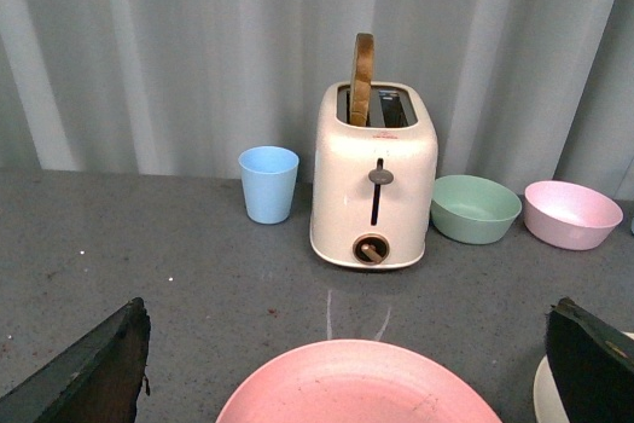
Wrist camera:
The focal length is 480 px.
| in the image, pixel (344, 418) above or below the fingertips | below |
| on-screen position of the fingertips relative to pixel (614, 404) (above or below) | above |
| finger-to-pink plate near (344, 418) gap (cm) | 33.4 |
